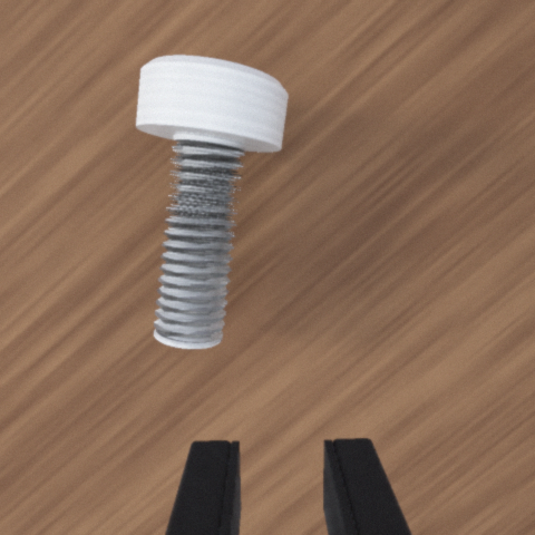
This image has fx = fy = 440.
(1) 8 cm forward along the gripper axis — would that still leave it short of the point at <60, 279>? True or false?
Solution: False.
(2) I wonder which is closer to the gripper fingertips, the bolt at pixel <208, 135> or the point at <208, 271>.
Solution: The point at <208, 271>.
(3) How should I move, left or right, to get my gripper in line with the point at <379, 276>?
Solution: Right.
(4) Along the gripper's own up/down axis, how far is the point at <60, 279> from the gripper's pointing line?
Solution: 3.5 cm up.
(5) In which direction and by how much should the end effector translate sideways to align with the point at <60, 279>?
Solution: 6.9 cm to the left.
